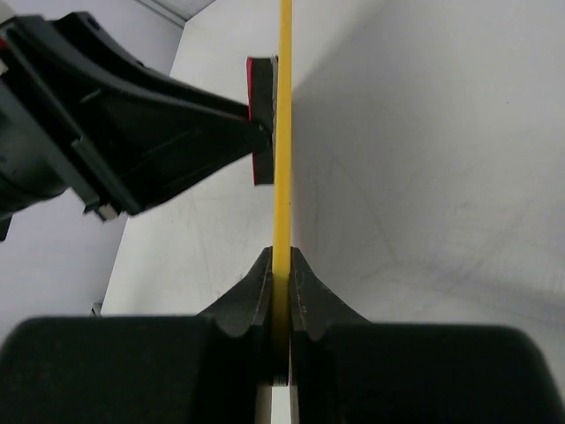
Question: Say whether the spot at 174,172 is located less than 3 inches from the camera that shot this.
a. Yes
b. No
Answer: b

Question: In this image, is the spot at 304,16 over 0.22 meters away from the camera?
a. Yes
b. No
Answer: a

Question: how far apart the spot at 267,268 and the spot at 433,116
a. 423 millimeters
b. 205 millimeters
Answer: b

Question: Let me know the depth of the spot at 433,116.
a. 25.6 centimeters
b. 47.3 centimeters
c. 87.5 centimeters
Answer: a

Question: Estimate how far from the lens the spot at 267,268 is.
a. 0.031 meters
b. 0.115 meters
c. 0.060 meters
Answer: b

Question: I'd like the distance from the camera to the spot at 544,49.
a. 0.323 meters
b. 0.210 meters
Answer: b

